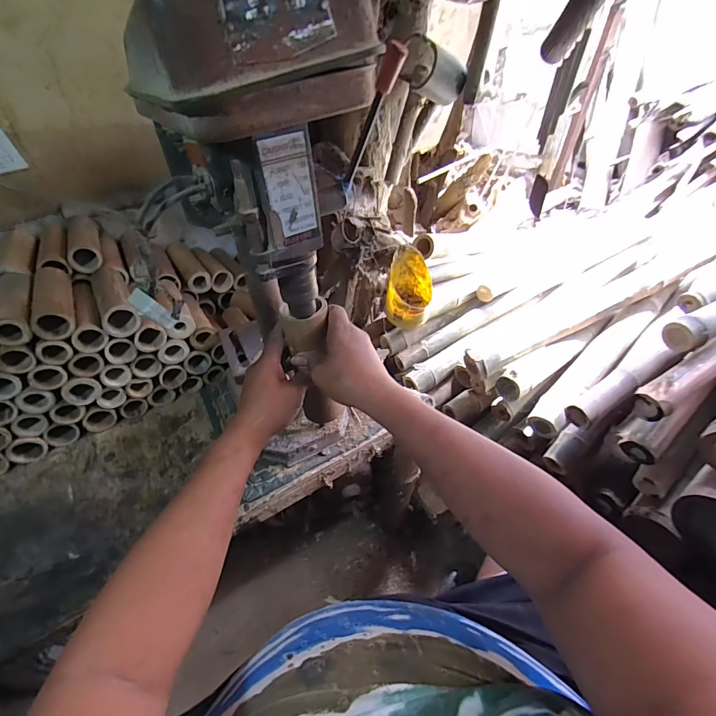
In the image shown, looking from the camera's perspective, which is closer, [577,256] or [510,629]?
[510,629]

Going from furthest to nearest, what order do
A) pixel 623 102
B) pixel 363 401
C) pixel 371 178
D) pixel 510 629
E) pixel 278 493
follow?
pixel 623 102 > pixel 371 178 > pixel 278 493 > pixel 510 629 > pixel 363 401

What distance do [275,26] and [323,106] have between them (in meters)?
0.05

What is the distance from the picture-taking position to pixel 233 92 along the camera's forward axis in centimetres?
23.8

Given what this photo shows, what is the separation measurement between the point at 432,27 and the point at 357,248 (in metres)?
0.69

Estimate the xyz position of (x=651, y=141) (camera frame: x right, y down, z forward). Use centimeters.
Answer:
(123.8, -91.2, 165.8)

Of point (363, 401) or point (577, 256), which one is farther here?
point (577, 256)

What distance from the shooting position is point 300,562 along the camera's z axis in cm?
102.6

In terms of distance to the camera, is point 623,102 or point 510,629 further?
point 623,102

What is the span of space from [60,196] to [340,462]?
84.7 centimetres

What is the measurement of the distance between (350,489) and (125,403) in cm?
56.1

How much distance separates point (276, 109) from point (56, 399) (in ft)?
2.22

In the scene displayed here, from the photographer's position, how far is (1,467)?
0.68m

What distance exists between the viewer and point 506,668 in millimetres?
342

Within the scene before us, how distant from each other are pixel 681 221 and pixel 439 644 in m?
1.37

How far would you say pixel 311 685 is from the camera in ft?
1.02

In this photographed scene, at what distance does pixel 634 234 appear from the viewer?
1233mm

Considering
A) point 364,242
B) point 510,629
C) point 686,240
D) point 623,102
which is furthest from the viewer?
point 623,102

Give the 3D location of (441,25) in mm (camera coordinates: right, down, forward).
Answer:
(205, -825, 969)

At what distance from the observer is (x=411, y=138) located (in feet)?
2.47

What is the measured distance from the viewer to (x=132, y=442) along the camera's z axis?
723 millimetres

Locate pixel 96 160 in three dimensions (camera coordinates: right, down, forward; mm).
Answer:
(-550, -414, 796)

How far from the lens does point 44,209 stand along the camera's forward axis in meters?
0.83
